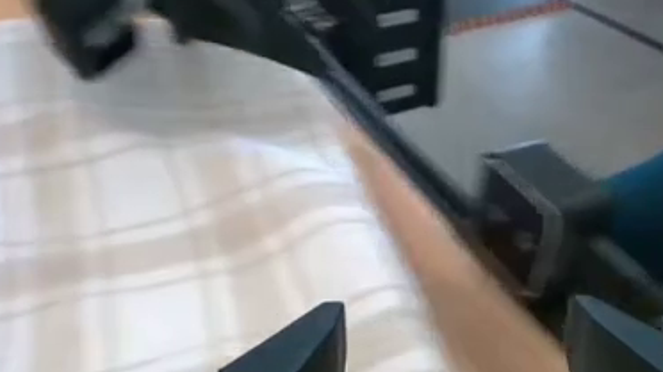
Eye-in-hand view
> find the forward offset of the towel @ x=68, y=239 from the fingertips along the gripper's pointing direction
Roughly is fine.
About 13 cm along the axis.
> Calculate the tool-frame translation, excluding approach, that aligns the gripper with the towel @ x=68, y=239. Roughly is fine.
Move the gripper 16 cm left and 4 cm down.
